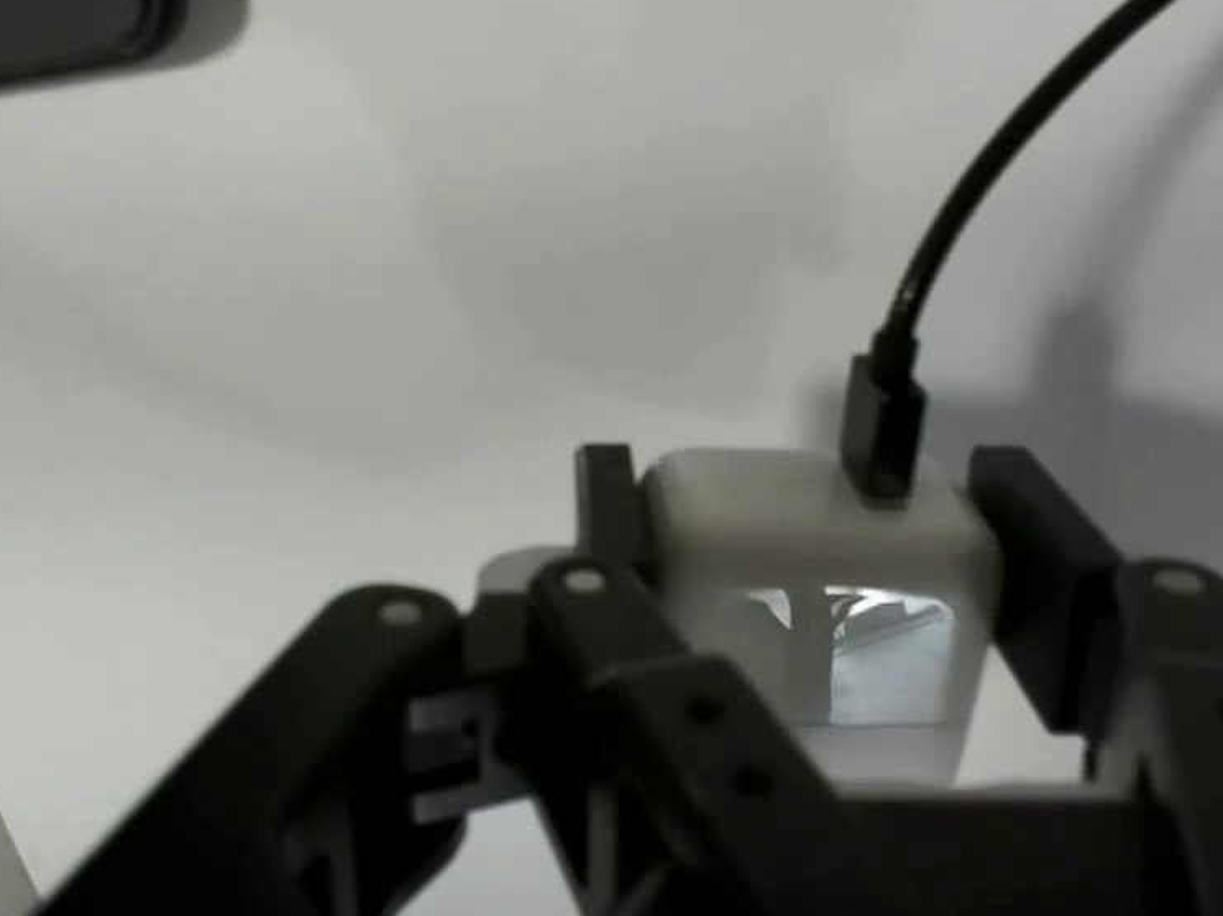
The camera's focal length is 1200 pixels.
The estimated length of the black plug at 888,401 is 22 millimetres.
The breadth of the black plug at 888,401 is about 11 millimetres.
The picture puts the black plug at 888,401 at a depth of 153 millimetres.
